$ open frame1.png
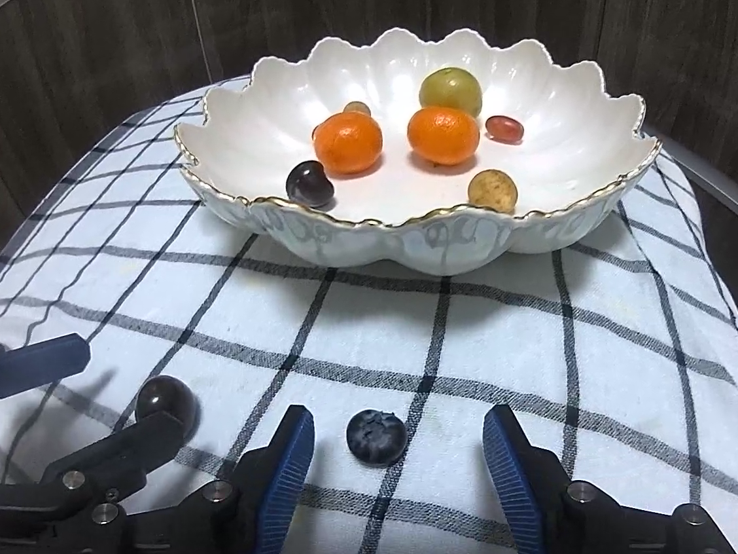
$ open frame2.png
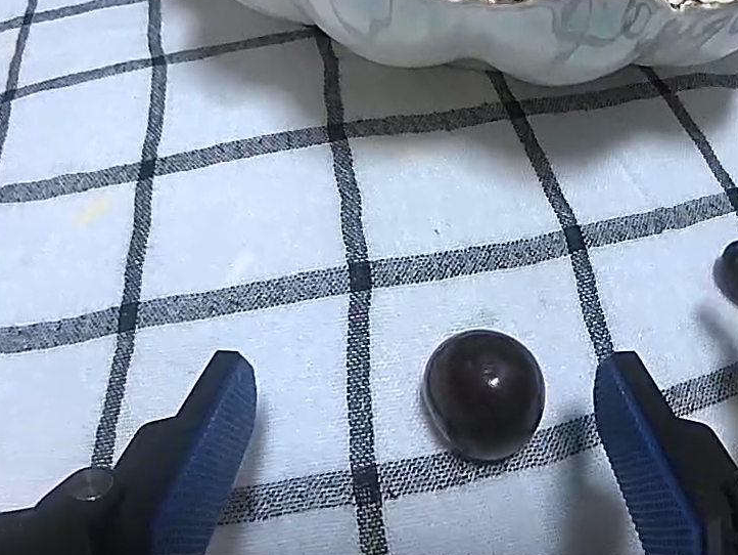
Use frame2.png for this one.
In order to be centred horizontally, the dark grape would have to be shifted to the left.
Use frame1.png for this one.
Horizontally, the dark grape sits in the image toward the left.
